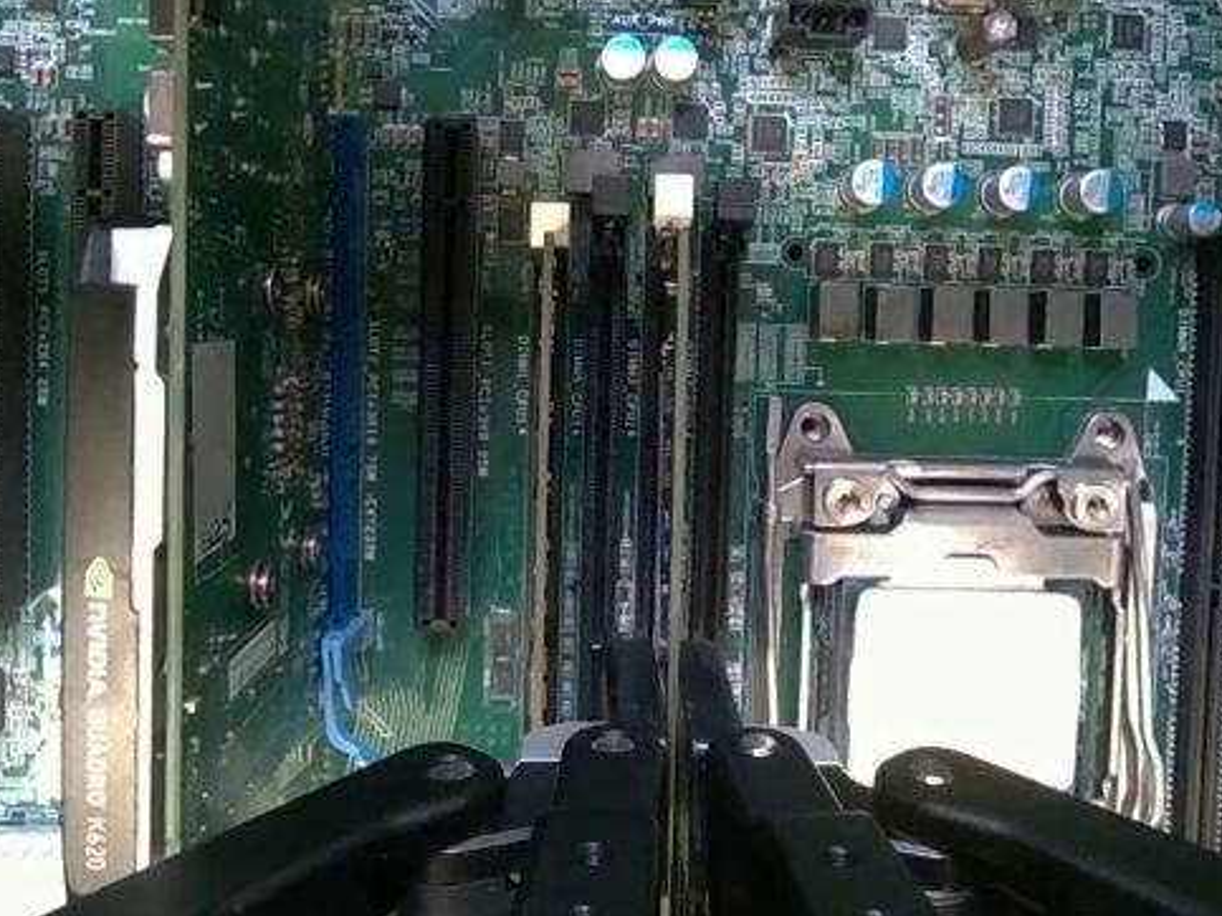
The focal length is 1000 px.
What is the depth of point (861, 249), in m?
0.18
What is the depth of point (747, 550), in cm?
18.4
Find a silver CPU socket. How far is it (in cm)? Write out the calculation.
Position in the image: (962, 636)
Opposite edges: (768, 606), (1152, 616)
Size in the image = √((1152 − 768)² + (616 − 606)²) = 384 px
Actual size ≈ 7.2 cm
Depth = focal length × actual size / size in the image = 1000 × 7.2 / 384 = 18.8 cm
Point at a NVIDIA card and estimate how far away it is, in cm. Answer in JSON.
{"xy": [110, 583], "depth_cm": 11.3}
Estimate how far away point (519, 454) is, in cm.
18.4
